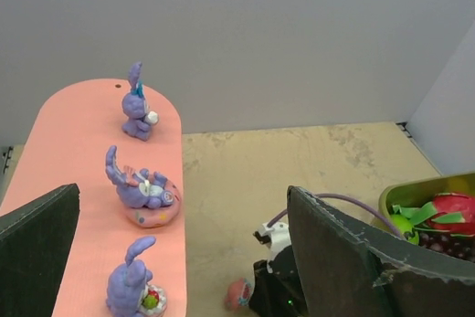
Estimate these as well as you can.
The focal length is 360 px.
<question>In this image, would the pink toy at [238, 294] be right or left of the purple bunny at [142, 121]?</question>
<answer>Right</answer>
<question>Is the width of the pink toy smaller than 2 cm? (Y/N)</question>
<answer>N</answer>
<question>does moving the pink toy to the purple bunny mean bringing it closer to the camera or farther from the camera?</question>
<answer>Closer</answer>
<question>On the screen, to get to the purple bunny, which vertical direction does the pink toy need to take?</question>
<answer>Up</answer>
